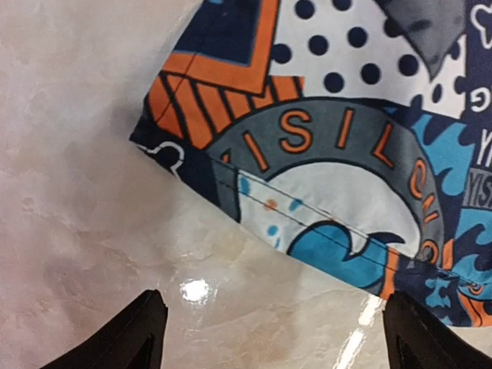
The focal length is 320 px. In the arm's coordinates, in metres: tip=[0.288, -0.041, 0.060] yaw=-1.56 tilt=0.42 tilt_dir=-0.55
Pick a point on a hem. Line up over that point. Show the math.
Hem: pixel (285, 217)
Going straight down, the gripper lands at: (245, 244)
Gap right in the image ≈ 0.017 m
Gap up in the image ≈ 0.017 m
Image right, in the arm's axes = (cos(yaw), sin(yaw)) = (cos(-1.56), sin(-1.56)) = (0.011, -1.000)
Image up, in the arm's axes = (-sin(yaw), cos(yaw)) = (1.000, 0.011)
Move = gap right * image right + gap up * image up = 0.017 * (0.011, -1.000) + 0.017 * (1.000, 0.011) = (0.017, -0.017) m
Target = tip + move = (0.288, -0.041) + (0.017, -0.017) = (0.305, -0.058) m
Length of the move = sqrt(0.017^2 + (-0.017)^2) = 0.024 m
Already lined up (within 0.02 m)? 0.024 >= 0.02, so no
